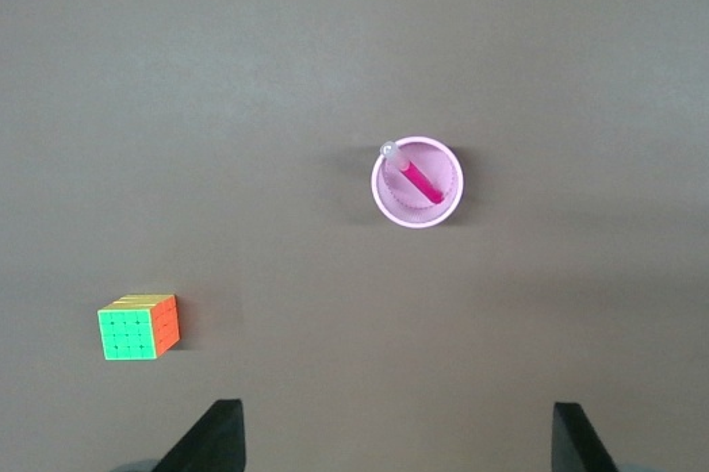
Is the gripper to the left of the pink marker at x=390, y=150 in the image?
Nope
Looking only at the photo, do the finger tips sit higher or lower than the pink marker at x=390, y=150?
Lower
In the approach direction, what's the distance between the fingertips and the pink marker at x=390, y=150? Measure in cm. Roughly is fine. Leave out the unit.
35
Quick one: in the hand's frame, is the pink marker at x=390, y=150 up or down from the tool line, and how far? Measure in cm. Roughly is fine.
11 up
